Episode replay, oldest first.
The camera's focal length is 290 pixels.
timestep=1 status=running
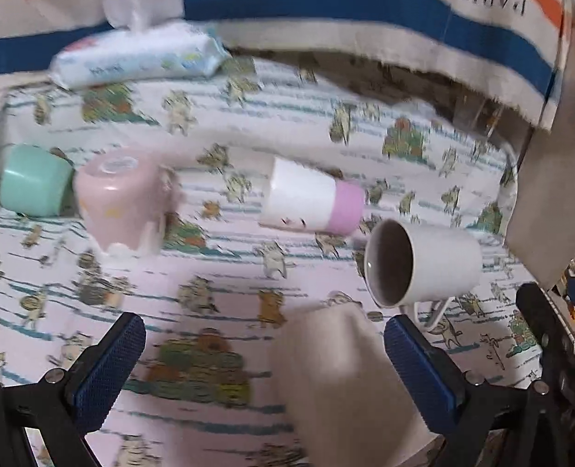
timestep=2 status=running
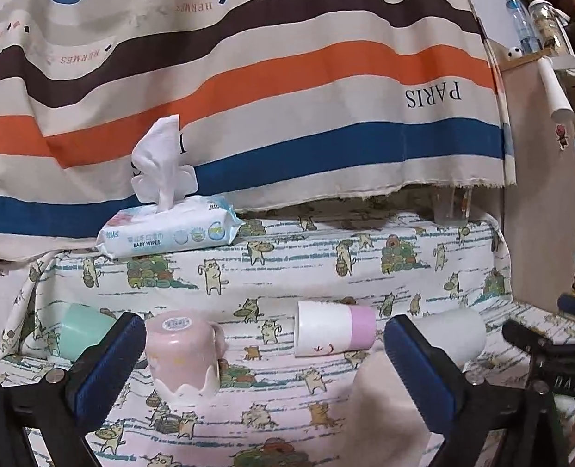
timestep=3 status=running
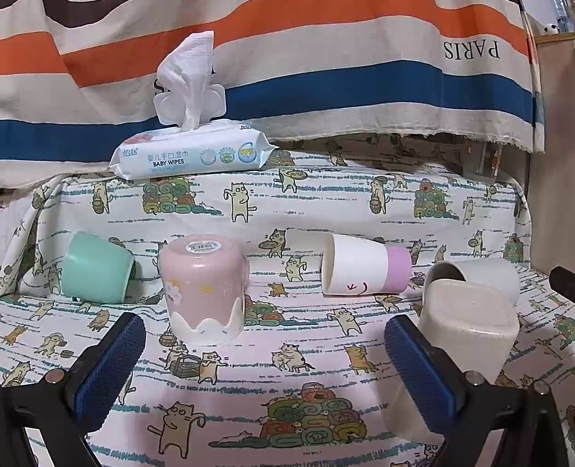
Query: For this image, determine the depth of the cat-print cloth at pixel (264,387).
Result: Roughly 21.1 centimetres
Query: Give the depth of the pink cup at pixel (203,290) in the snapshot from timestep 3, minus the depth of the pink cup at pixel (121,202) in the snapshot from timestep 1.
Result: 4.1 centimetres
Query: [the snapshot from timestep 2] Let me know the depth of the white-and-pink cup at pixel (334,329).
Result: Roughly 35.0 centimetres
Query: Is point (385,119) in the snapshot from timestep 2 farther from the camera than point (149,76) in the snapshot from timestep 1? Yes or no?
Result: Yes
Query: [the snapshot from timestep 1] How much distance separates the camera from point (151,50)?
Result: Roughly 23.7 centimetres
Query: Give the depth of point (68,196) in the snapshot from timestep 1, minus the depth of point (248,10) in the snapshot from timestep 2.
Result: -8.0 centimetres
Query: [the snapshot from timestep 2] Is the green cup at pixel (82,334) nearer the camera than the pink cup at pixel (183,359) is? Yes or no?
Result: No
